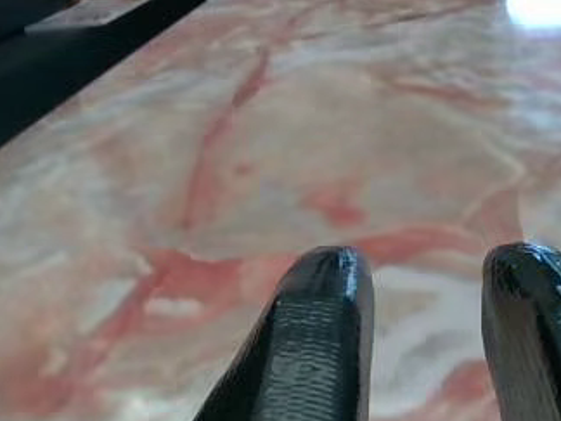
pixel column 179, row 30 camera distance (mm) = 755
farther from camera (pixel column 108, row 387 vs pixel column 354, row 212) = pixel column 354, row 212
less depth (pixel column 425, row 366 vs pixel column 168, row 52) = pixel column 425, row 366
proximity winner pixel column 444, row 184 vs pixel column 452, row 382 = pixel column 452, row 382
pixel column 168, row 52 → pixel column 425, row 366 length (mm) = 509
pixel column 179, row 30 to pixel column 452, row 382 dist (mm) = 604
